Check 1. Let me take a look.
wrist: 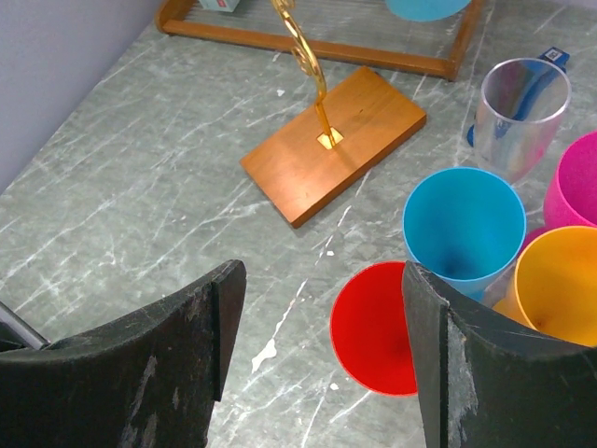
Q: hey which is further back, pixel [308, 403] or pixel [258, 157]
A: pixel [258, 157]
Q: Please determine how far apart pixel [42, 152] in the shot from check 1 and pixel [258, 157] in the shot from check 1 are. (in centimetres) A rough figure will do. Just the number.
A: 38
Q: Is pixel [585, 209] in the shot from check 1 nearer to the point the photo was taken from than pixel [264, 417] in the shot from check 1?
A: yes
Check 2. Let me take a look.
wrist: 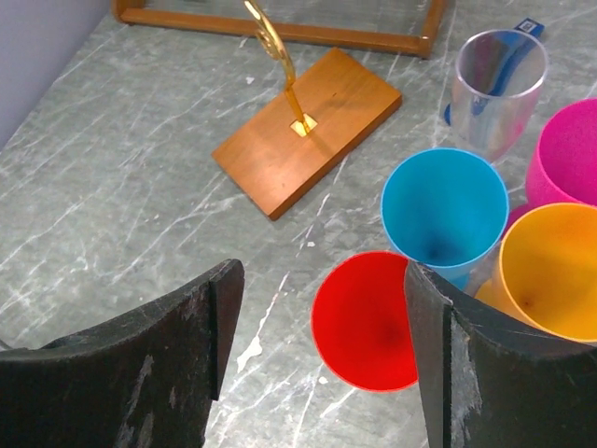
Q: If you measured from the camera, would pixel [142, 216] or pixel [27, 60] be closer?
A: pixel [142, 216]
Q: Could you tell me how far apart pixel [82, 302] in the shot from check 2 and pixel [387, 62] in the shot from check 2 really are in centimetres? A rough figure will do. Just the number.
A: 48
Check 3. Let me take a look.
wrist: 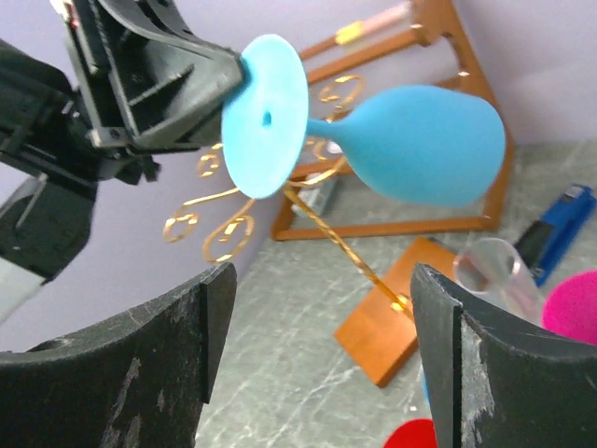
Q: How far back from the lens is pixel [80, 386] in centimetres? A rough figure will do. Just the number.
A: 6
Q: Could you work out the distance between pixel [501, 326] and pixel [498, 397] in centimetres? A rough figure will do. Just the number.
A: 2
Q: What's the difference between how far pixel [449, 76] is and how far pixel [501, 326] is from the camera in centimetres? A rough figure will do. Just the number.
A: 51
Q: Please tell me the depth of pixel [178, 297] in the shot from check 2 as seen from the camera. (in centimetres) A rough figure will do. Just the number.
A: 11
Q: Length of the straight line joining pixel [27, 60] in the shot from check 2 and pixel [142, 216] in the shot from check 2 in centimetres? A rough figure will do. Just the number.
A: 34
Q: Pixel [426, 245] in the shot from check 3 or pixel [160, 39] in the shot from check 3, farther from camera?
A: pixel [426, 245] in the shot from check 3
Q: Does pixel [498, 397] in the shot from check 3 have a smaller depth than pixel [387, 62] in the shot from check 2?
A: yes
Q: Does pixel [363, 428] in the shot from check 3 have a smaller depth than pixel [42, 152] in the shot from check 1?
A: yes
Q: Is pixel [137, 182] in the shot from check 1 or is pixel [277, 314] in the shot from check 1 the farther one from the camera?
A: pixel [137, 182] in the shot from check 1
